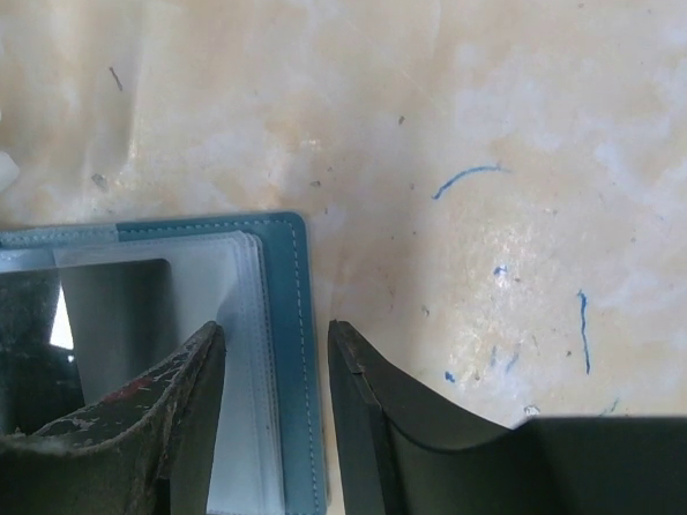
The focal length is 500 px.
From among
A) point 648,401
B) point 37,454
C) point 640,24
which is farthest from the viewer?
point 648,401

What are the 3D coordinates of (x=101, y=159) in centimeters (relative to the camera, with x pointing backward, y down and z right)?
(-14.7, -3.0, -7.5)

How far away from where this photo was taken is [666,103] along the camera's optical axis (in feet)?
0.43

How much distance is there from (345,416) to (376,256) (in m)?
0.05

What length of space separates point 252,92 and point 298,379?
8.7 cm

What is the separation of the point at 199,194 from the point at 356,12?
67 mm

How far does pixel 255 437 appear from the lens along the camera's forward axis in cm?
16.0

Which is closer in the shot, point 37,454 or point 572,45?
point 37,454

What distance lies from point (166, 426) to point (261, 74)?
9.8 cm

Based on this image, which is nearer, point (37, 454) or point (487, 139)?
point (37, 454)

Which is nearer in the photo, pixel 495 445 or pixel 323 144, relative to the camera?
pixel 495 445

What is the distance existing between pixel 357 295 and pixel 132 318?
0.07 metres

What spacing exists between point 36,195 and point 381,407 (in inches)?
5.23

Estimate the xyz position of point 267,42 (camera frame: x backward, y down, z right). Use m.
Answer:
(-0.135, -0.059, -0.021)

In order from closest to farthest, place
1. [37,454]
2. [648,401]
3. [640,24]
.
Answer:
1. [37,454]
2. [640,24]
3. [648,401]

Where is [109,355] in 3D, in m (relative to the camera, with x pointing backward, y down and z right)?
(-0.144, 0.030, -0.071)

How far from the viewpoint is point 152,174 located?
146 millimetres

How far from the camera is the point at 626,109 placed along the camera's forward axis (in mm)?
132

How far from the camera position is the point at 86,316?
142 mm

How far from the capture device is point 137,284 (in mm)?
146

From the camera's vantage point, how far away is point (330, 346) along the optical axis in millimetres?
135

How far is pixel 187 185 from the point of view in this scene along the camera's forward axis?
0.480ft

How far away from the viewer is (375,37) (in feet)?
0.43
